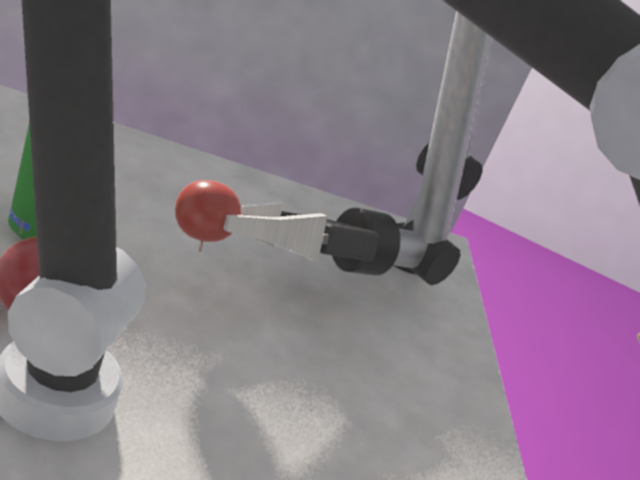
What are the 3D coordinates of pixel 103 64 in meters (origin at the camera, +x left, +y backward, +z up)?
(0.137, -0.584, 0.111)

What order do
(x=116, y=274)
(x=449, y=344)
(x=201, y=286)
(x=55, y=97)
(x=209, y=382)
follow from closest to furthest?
1. (x=55, y=97)
2. (x=116, y=274)
3. (x=209, y=382)
4. (x=201, y=286)
5. (x=449, y=344)

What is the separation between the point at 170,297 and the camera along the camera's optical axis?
34.93 inches

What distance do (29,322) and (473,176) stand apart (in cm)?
56.9

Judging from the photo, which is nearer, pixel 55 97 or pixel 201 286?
pixel 55 97

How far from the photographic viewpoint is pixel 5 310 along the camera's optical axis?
788 millimetres

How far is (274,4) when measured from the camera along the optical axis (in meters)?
1.191

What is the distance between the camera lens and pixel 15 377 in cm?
67.6

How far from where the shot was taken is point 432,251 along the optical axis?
3.248 ft

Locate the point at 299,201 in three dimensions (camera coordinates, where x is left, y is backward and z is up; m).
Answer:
(0.026, -1.154, 0.048)

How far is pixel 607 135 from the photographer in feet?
1.558

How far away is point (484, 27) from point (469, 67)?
16.74 inches

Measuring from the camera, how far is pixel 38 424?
0.669 m

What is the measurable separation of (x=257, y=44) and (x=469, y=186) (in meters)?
0.360

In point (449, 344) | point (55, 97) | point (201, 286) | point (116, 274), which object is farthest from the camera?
point (449, 344)

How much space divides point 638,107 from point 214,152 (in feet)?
2.912

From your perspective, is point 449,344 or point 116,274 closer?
point 116,274

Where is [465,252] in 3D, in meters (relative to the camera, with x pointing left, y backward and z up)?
(-0.189, -1.195, -0.016)

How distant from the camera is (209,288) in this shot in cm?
92.3

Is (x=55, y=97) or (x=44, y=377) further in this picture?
(x=44, y=377)

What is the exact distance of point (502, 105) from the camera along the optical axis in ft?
4.111

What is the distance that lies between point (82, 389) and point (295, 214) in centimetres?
31.3

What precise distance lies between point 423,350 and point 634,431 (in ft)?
5.969
